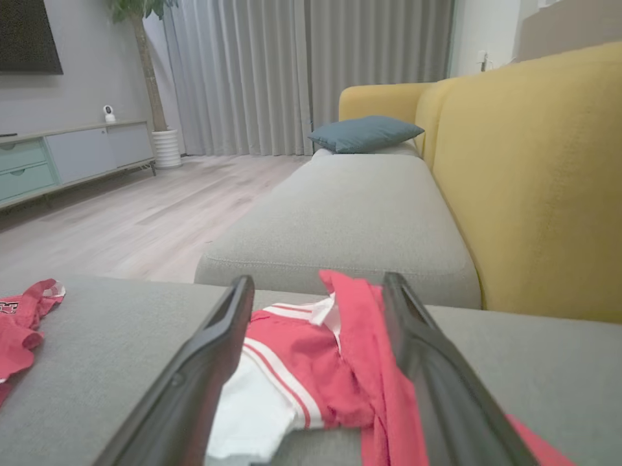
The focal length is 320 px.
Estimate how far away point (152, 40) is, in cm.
329.1
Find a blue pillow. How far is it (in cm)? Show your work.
Location: (352, 136)
Edges: (317, 143), (416, 126)
Size in pixels = √((416 - 317)² + (143 - 126)²) = 100 px
Actual size ≈ 51.2 cm
Depth = focal length × actual size / size in pixels = 320 × 51.2 / 100 = 163.8 cm
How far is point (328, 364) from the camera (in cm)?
29.5
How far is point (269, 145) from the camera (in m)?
3.79
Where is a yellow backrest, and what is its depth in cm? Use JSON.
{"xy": [582, 157], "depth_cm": 38.2}
